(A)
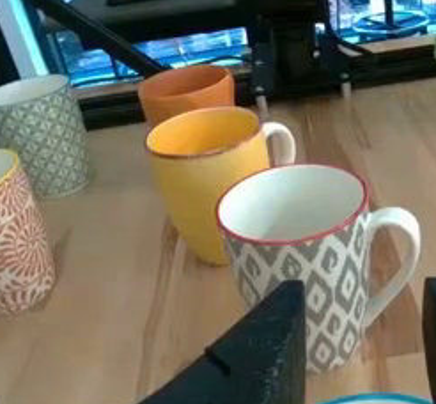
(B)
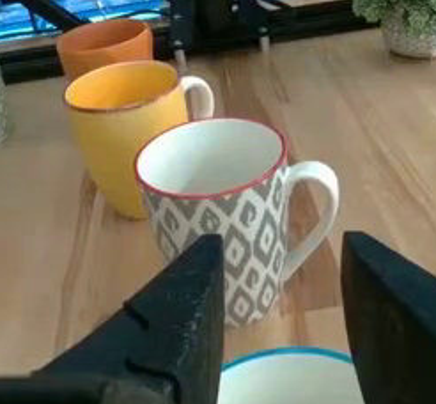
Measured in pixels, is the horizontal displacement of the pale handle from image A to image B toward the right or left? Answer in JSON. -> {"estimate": "left"}
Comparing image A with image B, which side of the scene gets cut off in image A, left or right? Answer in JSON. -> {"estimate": "right"}
